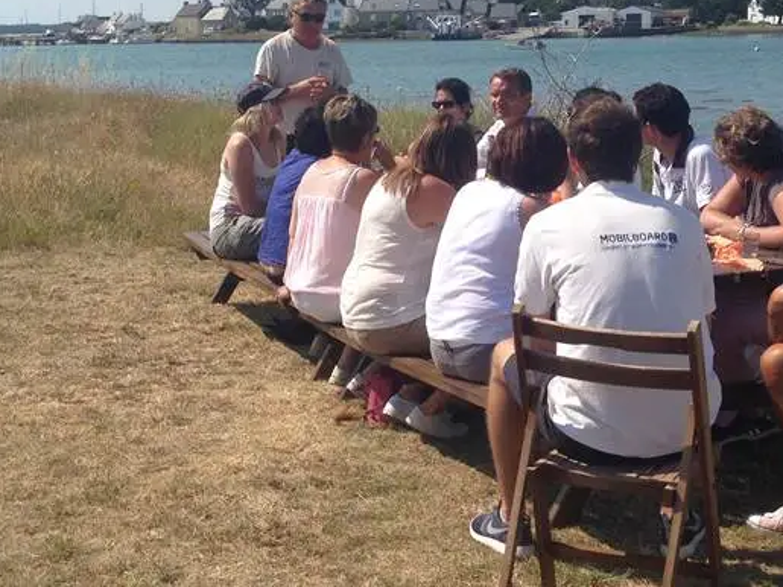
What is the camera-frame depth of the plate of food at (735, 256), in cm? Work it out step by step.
Edge pixels: (710, 250), (762, 263)
Real size parallel to the image plane ≈ 19.0 cm
Apparent size = √((762 - 710)² + (263 - 250)²) = 54 px
Focal length ≈ 1220 px
Depth = focal length × real size / apparent size = 1220 × 19.0 / 54 = 429.3 cm
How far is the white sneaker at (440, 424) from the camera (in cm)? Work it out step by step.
Edge pixels: (406, 419), (467, 430)
Real size parallel to the image plane ≈ 23.5 cm
Apparent size = √((467 - 406)² + (430 - 419)²) = 62 px
Depth = focal length × real size / apparent size = 1220 × 23.5 / 62 = 462.4 cm
